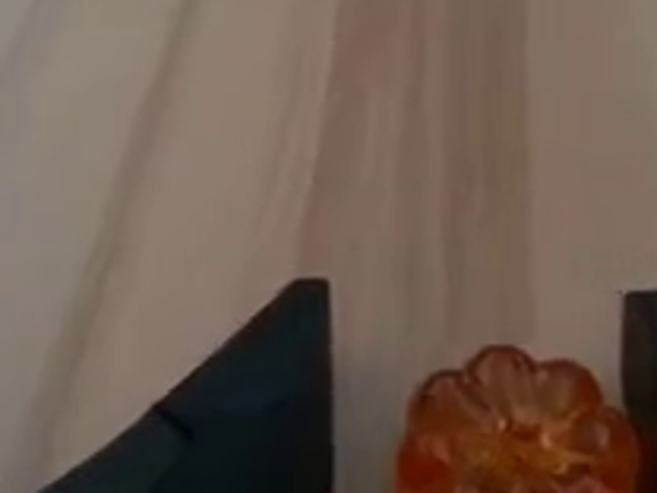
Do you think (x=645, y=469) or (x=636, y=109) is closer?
(x=645, y=469)

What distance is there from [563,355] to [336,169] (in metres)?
0.034

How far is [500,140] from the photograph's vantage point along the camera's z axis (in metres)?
0.119

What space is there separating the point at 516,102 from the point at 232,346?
0.169 ft

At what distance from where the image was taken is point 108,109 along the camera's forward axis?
12.3cm

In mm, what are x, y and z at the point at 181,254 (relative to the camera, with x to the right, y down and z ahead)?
(-15, 1, 111)

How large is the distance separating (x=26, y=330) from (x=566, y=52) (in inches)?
2.82

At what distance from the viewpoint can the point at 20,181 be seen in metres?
0.117

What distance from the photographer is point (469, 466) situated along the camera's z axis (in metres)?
0.090

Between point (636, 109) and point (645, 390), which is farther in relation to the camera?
point (636, 109)

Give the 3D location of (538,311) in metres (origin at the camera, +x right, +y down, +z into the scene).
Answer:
(0.022, 0.007, 0.105)

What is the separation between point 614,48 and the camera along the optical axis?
0.417ft

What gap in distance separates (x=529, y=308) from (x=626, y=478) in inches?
0.86

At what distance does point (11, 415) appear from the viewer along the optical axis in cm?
10.1

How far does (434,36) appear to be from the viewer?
0.422ft

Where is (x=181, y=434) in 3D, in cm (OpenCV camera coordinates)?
(-1.0, 1.3, 7.3)

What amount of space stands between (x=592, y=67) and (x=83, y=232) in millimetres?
64

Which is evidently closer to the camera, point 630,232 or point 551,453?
point 551,453

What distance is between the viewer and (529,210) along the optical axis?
0.112 metres

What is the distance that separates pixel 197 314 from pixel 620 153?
2.02 inches

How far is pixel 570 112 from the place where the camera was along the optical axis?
12.1 centimetres
